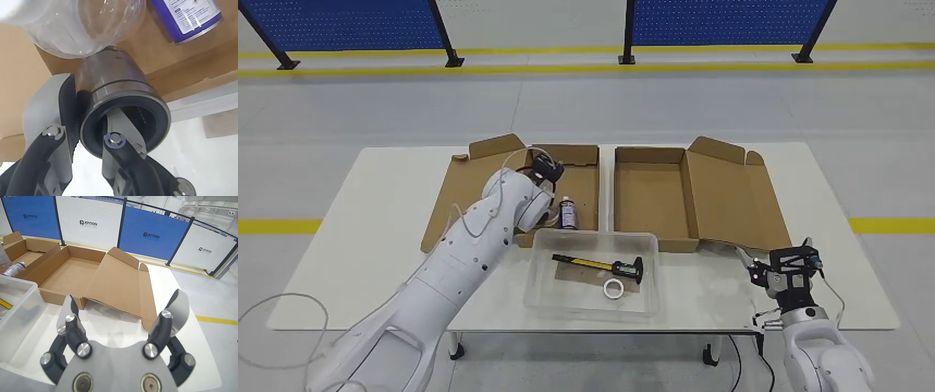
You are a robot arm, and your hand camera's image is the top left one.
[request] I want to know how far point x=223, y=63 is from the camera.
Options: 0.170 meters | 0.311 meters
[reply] 0.170 meters
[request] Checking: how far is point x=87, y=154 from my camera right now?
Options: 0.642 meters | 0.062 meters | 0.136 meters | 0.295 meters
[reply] 0.295 meters
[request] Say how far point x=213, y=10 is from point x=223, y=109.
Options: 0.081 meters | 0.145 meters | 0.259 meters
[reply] 0.081 meters
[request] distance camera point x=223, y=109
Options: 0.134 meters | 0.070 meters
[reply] 0.134 meters
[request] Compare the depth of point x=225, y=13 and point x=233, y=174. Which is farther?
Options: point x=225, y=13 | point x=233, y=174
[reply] point x=233, y=174
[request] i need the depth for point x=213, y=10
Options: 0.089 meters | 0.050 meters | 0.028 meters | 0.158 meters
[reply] 0.158 meters
